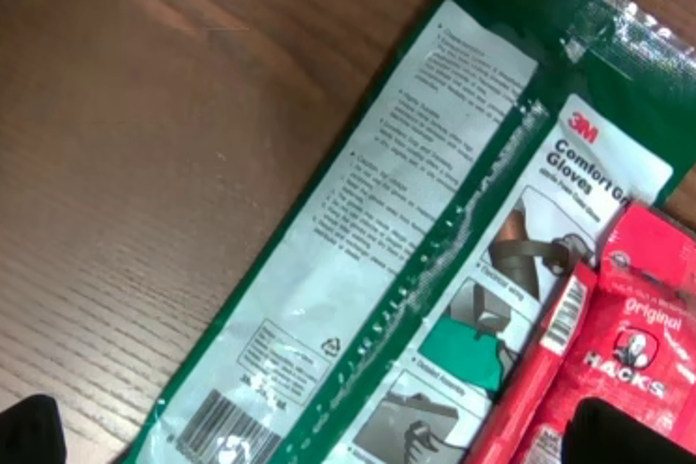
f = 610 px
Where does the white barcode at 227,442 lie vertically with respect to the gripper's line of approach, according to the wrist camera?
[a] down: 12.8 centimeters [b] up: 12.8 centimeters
a
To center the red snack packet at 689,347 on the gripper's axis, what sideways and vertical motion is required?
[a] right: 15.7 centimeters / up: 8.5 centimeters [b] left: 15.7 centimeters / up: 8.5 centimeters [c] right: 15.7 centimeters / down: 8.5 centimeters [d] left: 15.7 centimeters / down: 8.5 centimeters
c
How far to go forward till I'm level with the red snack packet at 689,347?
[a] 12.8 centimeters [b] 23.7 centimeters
a
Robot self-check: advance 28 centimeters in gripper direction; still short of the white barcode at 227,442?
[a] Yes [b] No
b
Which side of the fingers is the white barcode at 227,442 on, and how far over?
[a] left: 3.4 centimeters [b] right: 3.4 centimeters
a
